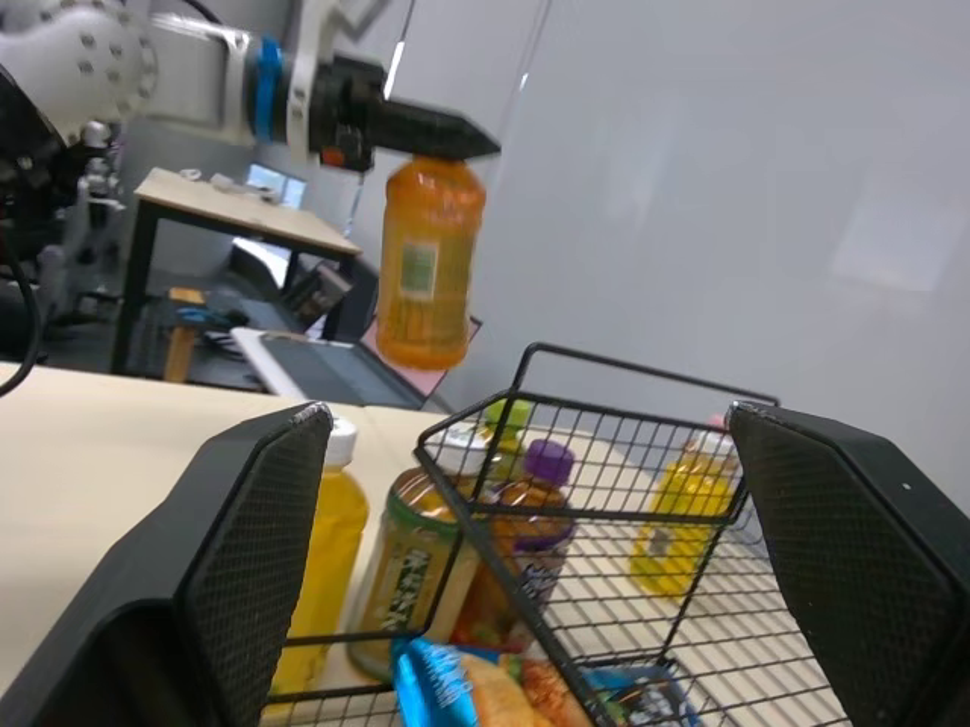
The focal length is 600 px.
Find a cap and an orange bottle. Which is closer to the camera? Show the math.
Cap: at (550, 461), depth ≈ 35.9 cm
Orange bottle: at (435, 197), depth ≈ 30.8 cm
Compare the depths: 30.8 < 35.9
Answer: orange bottle
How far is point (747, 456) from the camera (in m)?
0.10
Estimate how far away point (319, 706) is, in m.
0.29
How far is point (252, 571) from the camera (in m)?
0.07
